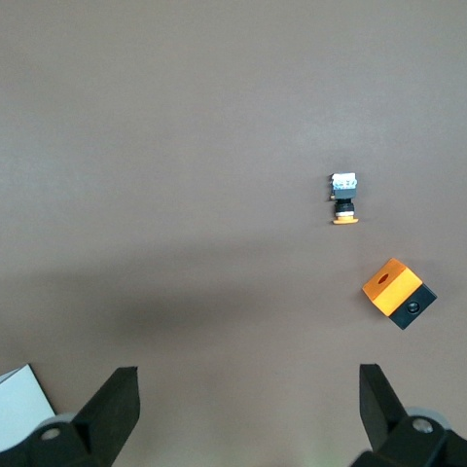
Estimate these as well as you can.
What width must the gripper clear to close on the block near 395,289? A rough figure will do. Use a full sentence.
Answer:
To fit around the block near 395,289, the fingers should spread 9 centimeters.
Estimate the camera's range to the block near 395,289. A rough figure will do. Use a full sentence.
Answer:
The depth of the block near 395,289 is 55 centimeters.
